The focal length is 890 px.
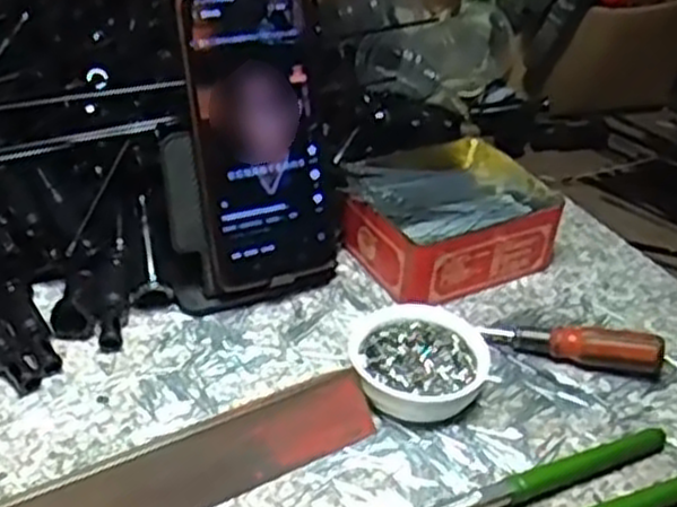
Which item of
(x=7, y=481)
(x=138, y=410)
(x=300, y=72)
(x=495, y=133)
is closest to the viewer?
(x=7, y=481)

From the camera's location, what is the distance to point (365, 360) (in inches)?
18.76

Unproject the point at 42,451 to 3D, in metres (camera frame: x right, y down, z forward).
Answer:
(-0.145, 0.097, 0.431)

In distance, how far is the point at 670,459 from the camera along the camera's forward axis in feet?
1.512

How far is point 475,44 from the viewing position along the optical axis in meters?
0.853

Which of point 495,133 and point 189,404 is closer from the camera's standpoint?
point 189,404

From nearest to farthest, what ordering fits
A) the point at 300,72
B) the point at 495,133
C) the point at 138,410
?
the point at 138,410 < the point at 300,72 < the point at 495,133

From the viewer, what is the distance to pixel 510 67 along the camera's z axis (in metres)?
0.813

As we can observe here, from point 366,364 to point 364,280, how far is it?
98 mm

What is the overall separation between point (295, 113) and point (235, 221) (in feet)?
0.235

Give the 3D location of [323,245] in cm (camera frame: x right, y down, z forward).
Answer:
(-0.9, -0.5, 53.8)

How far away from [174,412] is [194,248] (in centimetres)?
9.9

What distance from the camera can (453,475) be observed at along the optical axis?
0.439 meters

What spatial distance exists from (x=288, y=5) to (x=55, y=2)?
0.722 feet

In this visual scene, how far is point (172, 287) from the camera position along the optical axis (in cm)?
52.4

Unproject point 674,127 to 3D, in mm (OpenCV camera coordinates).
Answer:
(282, -106, 756)

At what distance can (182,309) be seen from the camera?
20.63 inches

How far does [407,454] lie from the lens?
44.8 cm

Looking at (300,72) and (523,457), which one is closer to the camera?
(523,457)

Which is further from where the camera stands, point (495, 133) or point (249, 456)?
point (495, 133)

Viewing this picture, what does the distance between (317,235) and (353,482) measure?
16.3 cm

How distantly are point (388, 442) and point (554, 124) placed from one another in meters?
0.458

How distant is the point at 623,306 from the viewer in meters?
0.566
